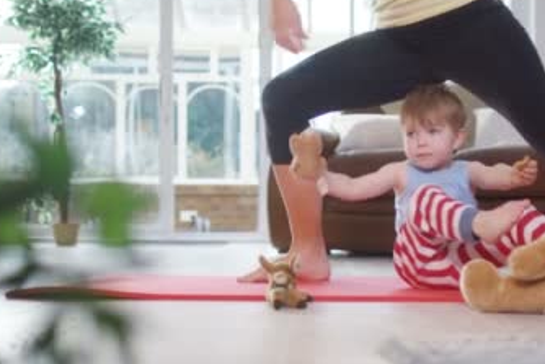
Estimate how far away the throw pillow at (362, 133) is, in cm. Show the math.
Endpoints: (333, 131), (401, 127)
Real size ≈ 30.2 cm
Size in the image = √((401 − 333)² + (131 − 127)²) = 68 px
Focal length ≈ 980 px
Distance from the camera = focal length × real size / size in the image = 980 × 30.2 / 68 = 435.2 cm
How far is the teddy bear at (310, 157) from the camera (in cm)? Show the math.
Endpoints: (309, 128), (309, 180)
Real size ≈ 11.8 cm
Size in the image = 180 − 128 = 52 px
Distance from the camera = focal length × real size / size in the image = 980 × 11.8 / 52 = 222.4 cm
